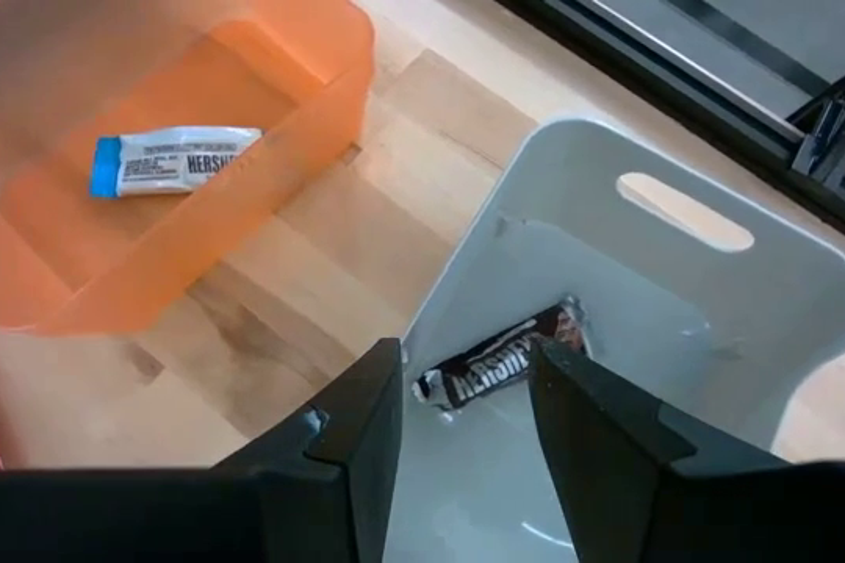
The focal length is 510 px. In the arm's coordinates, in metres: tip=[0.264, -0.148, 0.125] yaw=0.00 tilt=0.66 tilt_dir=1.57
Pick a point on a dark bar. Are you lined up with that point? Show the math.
Dark bar: pixel (499, 363)
Where the gripper would land if it went straight down: (454, 400)
Offset right in the picture ≈ 0.020 m
Offset up in the picture ≈ 0.016 m
Picture right, in the arm's axes = (cos(yaw), sin(yaw)) = (cos(0.00), sin(0.00)) = (1.000, 0.000)
Picture up, in the arm's axes = (-sin(yaw), cos(yaw)) = (0.000, 1.000)
Move = offset right × picture right + offset up × picture up = 0.020 × (1.000, 0.000) + 0.016 × (0.000, 1.000) = (0.020, 0.016) m
New position = tip + move = (0.264, -0.148) + (0.020, 0.016) = (0.284, -0.132) m
Length of the move = √(0.020² + 0.016²) = 0.026 m
Lined up (within 0.02 m)? 0.026 ≥ 0.02, so no
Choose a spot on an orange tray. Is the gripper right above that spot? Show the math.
Orange tray: pixel (324, 63)
Where the gripper would land if it went straight down: (454, 400)
Offset right in the picture ≈ -0.069 m
Offset up in the picture ≈ 0.174 m
Picture right, in the arm's axes = (cos(yaw), sin(yaw)) = (cos(0.00), sin(0.00)) = (1.000, 0.000)
Picture up, in the arm's axes = (-sin(yaw), cos(yaw)) = (0.000, 1.000)
Move = offset right × picture right + offset up × picture up = -0.069 × (1.000, 0.000) + 0.174 × (0.000, 1.000) = (-0.069, 0.174) m
New position = tip + move = (0.264, -0.148) + (-0.069, 0.174) = (0.195, 0.026) m
Length of the move = √((-0.069)² + 0.174²) = 0.187 m
Lined up (within 0.02 m)? 0.187 ≥ 0.02, so no
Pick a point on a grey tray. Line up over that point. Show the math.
Grey tray: pixel (809, 313)
Where the gripper would land if it went straight down: (454, 400)
Offset right in the picture ≈ 0.133 m
Offset up in the picture ≈ 0.030 m
Picture right, in the arm's axes = (cos(yaw), sin(yaw)) = (cos(0.00), sin(0.00)) = (1.000, 0.000)
Picture up, in the arm's axes = (-sin(yaw), cos(yaw)) = (0.000, 1.000)
Move = offset right × picture right + offset up × picture up = 0.133 × (1.000, 0.000) + 0.030 × (0.000, 1.000) = (0.133, 0.030) m
New position = tip + move = (0.264, -0.148) + (0.133, 0.030) = (0.397, -0.118) m
Length of the move = √(0.133² + 0.030²) = 0.136 m
Lined up to begin with (within 0.02 m)? 0.136 ≥ 0.02, so no
